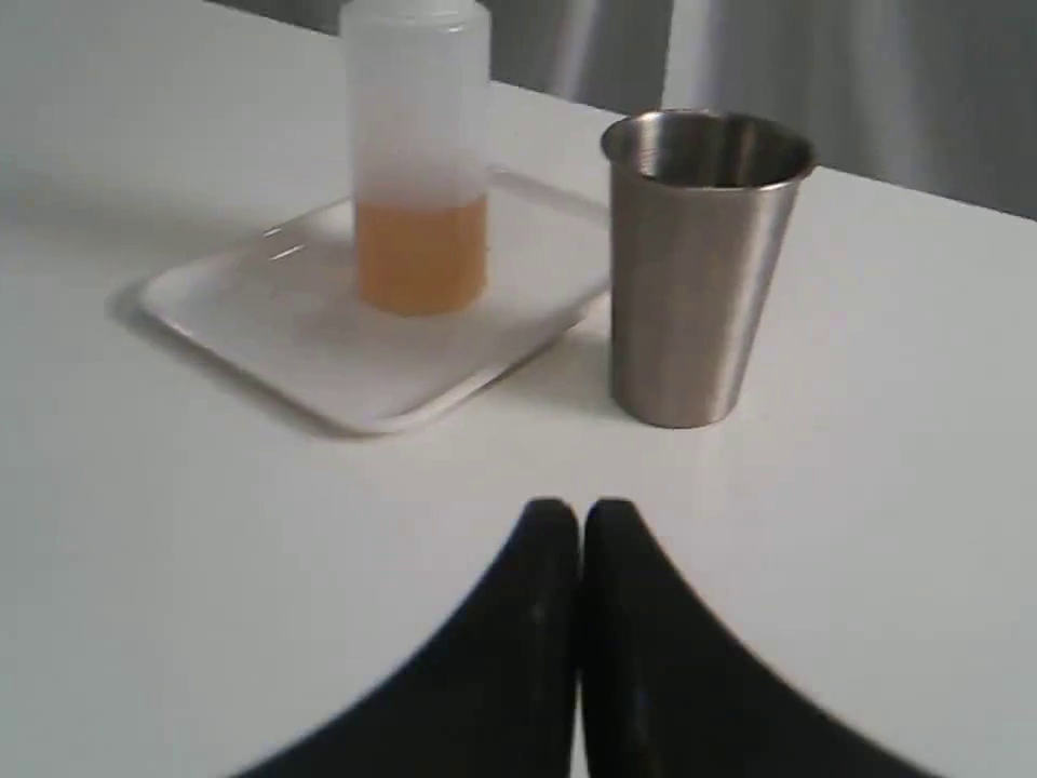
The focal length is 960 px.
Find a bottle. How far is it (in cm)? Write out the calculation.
Location: (414, 39)
Opposite edges: (352, 157), (487, 157)
Apparent span = 487 - 352 = 135 px
True span: about 6.7 cm
Distance from the camera = focal length * true span / apparent span = 960 * 6.7 / 135 = 47.6 cm
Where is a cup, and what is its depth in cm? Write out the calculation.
Location: (706, 169)
Opposite edges: (707, 111), (707, 424)
Apparent span = 424 - 111 = 313 px
True span: about 14.0 cm
Distance from the camera = focal length * true span / apparent span = 960 * 14.0 / 313 = 42.9 cm
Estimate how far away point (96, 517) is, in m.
0.363
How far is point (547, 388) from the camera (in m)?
0.464
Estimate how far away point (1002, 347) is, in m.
0.538
